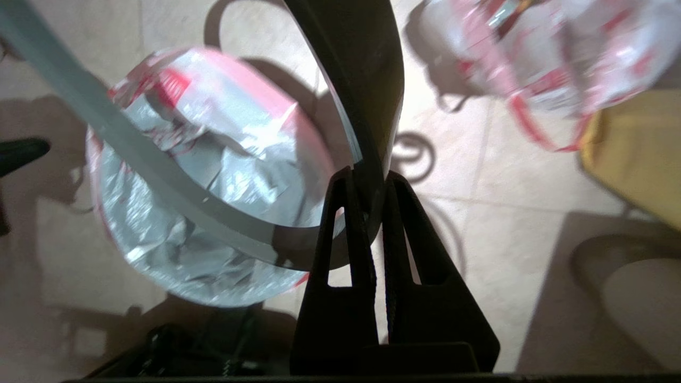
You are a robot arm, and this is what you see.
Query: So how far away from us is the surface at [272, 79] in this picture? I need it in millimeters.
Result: 593mm.
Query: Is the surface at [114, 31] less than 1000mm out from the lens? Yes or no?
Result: Yes.
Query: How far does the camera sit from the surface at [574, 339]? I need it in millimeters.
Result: 708mm.
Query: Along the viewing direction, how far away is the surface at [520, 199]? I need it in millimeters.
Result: 651mm.
